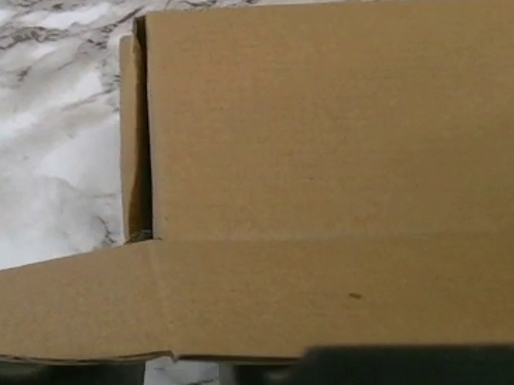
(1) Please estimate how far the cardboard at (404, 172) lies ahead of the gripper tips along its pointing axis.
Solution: About 0.009 m, forward only.
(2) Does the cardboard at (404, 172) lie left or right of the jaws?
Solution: My answer: right.
